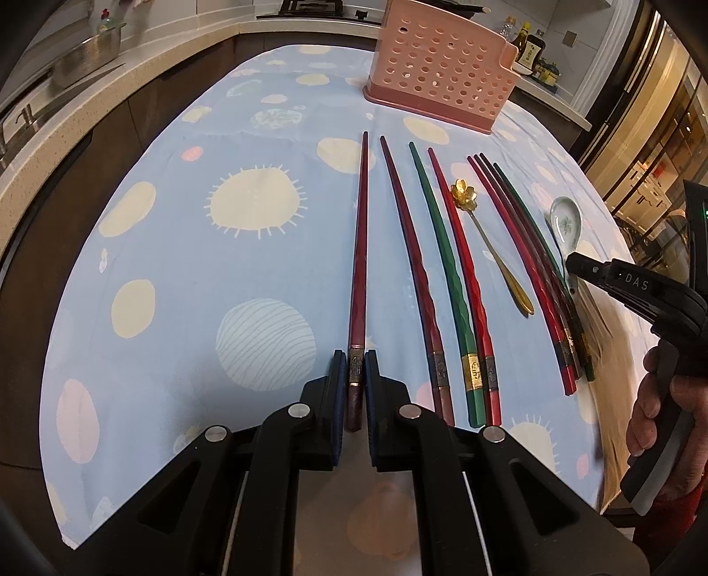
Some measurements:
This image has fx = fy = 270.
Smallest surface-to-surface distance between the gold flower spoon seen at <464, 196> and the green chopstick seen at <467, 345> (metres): 0.029 m
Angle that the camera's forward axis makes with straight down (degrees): 30 degrees
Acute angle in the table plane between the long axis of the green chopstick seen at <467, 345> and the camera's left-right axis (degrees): 83 degrees
